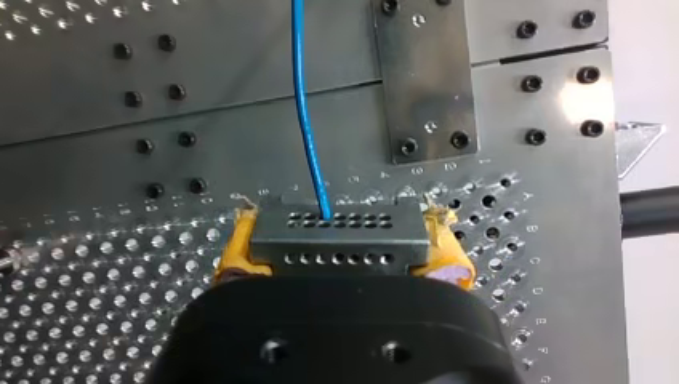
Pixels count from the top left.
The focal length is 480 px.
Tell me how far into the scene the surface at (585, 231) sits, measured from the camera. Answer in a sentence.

The camera sees the surface at (585, 231) at a depth of 30.6 cm.

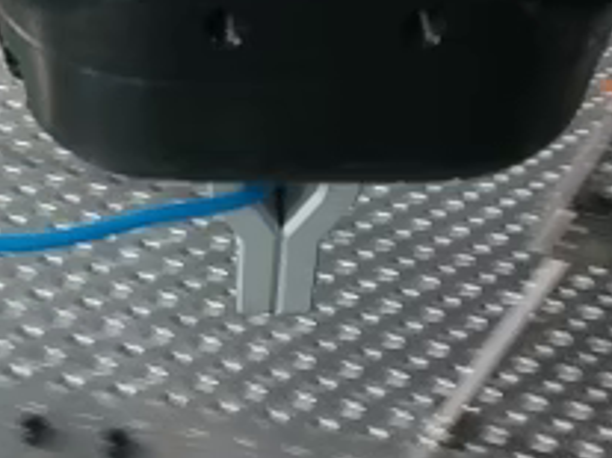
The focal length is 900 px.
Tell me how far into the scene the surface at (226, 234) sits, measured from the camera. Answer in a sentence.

The camera sees the surface at (226, 234) at a depth of 41.0 cm.

